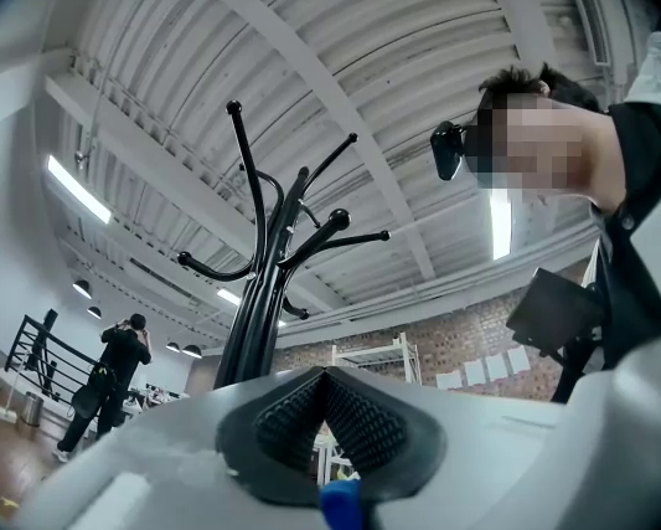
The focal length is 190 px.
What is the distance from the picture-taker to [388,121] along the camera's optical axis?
1.30 metres

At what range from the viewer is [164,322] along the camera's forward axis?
3.61 m

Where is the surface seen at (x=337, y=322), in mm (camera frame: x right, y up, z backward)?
(143, -1066, -3384)

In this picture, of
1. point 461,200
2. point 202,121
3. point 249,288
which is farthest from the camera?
point 461,200

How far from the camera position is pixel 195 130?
131.9 centimetres

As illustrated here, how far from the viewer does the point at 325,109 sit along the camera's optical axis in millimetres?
1269

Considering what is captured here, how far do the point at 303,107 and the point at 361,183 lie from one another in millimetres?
853

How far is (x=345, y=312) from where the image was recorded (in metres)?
3.00

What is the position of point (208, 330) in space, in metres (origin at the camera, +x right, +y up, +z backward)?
(-2.962, -1.590, -3.894)

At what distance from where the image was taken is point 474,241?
7.064 ft

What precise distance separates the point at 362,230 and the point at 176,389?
5500 mm

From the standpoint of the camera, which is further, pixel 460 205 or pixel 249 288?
pixel 460 205

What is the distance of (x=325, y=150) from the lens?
1.53 meters

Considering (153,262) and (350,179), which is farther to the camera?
(153,262)

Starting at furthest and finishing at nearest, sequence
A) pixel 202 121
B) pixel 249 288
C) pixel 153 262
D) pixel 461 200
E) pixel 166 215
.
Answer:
pixel 153 262
pixel 166 215
pixel 461 200
pixel 202 121
pixel 249 288

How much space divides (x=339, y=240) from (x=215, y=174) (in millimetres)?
2043

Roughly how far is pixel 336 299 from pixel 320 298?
0.47 metres

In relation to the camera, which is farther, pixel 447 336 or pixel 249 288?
pixel 447 336

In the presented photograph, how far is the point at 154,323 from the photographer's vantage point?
339.4 cm

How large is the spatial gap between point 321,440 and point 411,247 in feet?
8.90

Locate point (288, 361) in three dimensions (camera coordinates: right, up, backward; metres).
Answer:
(-0.868, -2.008, -3.532)

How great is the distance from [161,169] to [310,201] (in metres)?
1.58

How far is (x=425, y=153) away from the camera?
1463 mm
